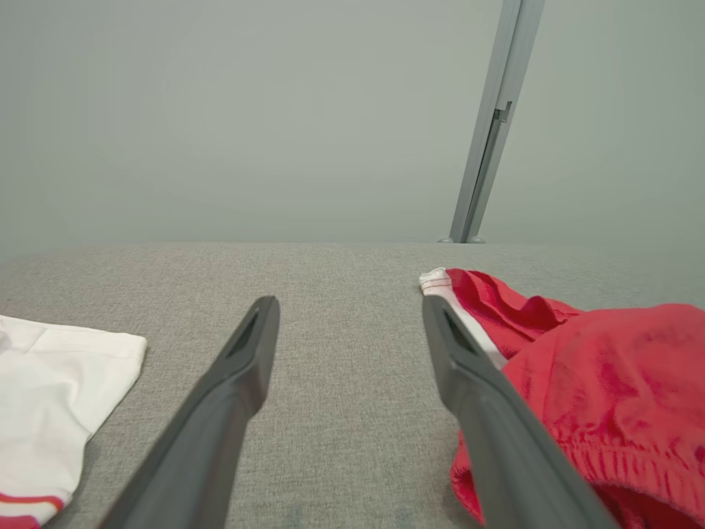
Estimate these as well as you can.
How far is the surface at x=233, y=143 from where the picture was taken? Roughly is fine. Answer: 24in.
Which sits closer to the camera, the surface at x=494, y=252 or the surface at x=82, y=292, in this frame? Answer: The surface at x=82, y=292.
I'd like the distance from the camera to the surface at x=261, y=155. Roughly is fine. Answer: 25in.
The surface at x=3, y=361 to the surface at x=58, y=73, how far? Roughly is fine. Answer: 20in.
